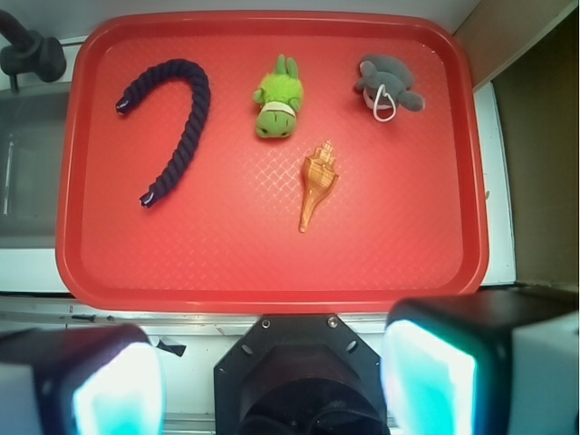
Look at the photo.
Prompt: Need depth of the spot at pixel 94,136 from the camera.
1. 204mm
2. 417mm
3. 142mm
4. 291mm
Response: 4

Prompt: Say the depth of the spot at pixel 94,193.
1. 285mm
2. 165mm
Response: 1

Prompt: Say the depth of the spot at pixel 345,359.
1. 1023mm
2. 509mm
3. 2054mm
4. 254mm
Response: 4

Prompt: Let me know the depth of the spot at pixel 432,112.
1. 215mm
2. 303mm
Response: 2

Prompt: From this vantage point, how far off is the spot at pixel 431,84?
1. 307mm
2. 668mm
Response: 1

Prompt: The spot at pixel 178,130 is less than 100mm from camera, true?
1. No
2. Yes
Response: 1

